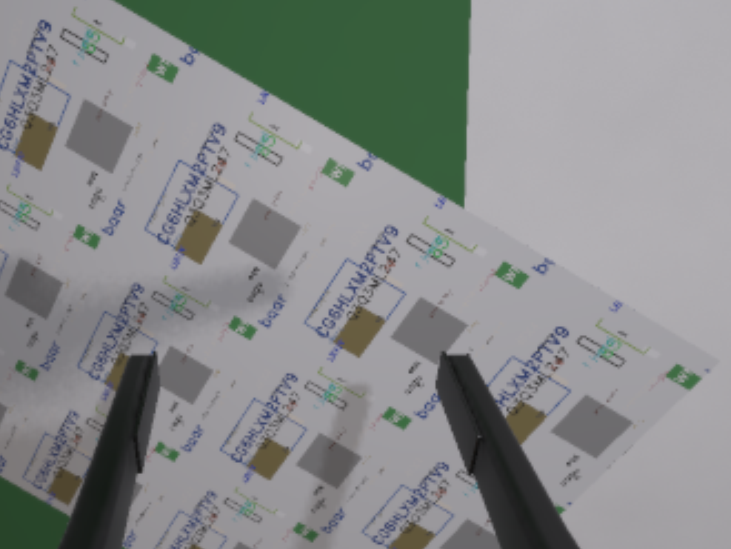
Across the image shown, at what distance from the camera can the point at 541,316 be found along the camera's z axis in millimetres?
237

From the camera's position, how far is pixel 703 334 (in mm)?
239

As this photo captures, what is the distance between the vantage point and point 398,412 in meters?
0.25

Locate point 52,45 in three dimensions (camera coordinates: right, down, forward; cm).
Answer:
(-10.8, -7.9, 20.5)

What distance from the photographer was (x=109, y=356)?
244mm

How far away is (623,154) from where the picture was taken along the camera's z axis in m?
0.22

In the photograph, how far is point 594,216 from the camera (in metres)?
0.23

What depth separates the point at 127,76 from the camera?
0.21m

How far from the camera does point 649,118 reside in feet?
0.71

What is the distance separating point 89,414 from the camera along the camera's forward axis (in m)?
0.25
